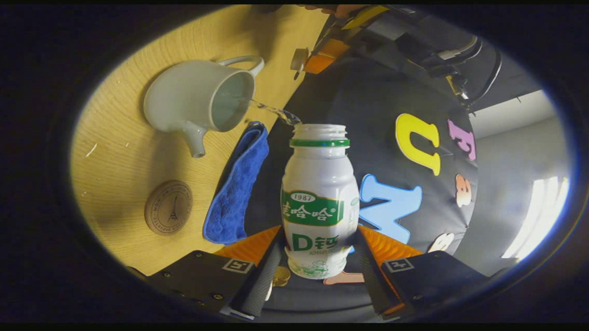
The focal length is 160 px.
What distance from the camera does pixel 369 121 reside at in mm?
529

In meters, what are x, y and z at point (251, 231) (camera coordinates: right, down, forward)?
(-0.139, 0.231, 0.442)

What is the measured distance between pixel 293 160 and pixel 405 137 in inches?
24.89

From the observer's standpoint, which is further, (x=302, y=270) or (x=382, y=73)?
(x=382, y=73)

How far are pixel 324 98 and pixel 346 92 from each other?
10.3 cm

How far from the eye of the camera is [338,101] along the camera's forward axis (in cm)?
53.4

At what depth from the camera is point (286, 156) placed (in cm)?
50.2

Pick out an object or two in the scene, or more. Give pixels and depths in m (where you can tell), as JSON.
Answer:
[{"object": "bottle", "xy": [320, 200], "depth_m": 0.105}, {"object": "open teapot", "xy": [199, 103]}, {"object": "table", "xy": [125, 153]}, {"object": "coaster", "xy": [168, 214]}, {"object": "towel", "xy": [233, 190]}]

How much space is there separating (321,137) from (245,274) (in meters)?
0.102

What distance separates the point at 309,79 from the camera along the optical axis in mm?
552

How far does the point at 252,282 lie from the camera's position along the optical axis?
57 mm

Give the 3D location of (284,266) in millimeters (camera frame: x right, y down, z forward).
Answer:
(-44, 377, 415)

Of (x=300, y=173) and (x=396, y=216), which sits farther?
(x=396, y=216)

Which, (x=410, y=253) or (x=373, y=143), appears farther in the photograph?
(x=373, y=143)

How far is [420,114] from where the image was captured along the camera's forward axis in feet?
1.671

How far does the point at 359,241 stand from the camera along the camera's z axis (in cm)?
10.9

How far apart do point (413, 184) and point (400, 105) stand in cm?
40.0

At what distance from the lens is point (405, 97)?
0.518 m
